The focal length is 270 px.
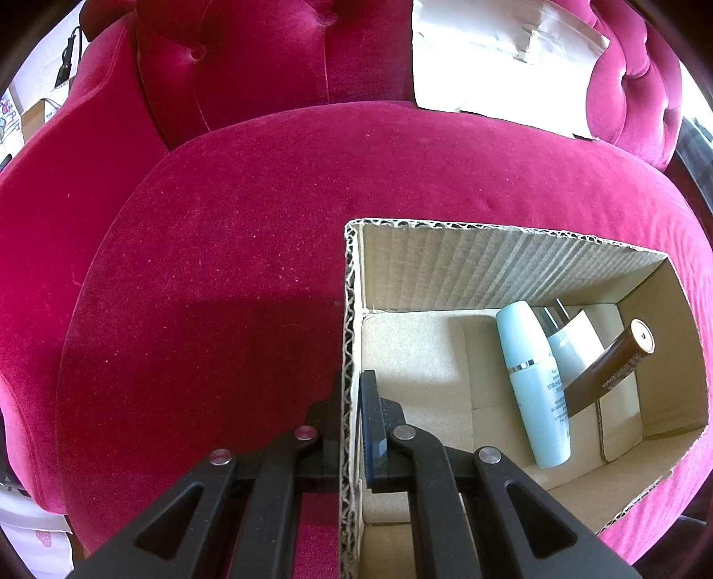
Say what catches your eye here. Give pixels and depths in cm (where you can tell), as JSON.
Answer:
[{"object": "red velvet seat", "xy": [244, 245], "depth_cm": 17.6}, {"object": "open cardboard box", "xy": [446, 267], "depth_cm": 10.9}, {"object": "pale blue bottle", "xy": [535, 382], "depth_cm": 10.4}, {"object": "brown tube", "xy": [610, 365]}, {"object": "white block", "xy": [574, 339], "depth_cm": 10.6}]

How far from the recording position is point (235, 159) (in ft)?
0.765

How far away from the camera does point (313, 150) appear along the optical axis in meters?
0.223

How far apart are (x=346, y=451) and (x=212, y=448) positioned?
0.326ft

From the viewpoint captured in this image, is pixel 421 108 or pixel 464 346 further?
pixel 421 108

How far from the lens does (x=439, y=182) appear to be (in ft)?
0.625

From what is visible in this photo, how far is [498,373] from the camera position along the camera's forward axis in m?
0.125

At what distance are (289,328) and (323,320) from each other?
0.063 ft

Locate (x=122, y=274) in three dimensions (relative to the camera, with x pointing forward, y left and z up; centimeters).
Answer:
(18.0, 20.5, 3.0)

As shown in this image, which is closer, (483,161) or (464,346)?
(464,346)

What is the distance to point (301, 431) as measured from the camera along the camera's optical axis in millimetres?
77

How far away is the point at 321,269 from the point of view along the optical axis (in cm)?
16.1

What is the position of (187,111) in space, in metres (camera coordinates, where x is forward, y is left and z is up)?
(0.275, 0.248, 0.296)

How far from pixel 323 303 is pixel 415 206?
0.096 metres

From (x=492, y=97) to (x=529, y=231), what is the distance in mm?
307

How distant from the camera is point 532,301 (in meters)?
0.132

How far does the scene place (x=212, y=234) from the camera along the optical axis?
0.605 feet

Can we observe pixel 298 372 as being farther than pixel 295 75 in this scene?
No
